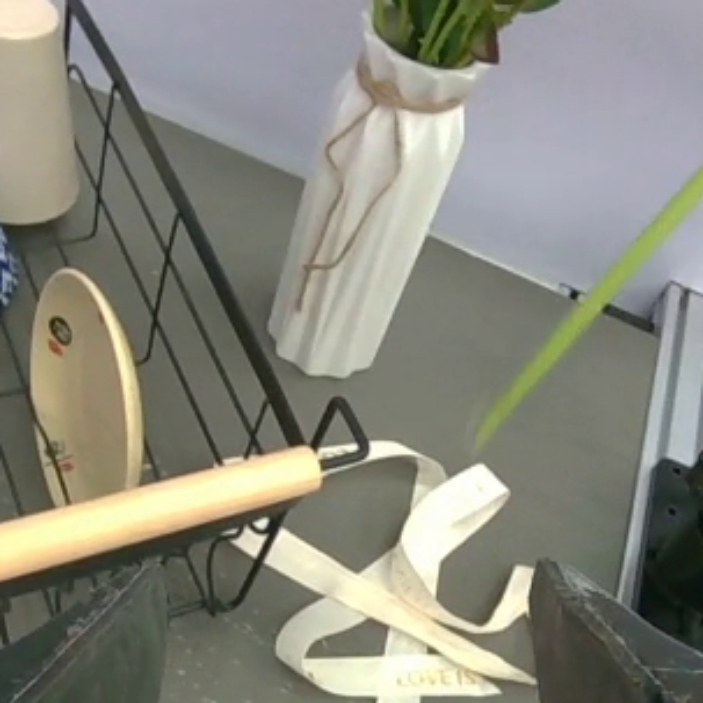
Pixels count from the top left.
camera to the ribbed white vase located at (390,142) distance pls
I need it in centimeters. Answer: About 49.0 centimeters
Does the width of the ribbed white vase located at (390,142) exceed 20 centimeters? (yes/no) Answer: No
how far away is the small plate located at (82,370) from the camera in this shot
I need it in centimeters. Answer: About 51.0 centimeters
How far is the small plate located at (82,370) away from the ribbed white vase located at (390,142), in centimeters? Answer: About 21.2 centimeters
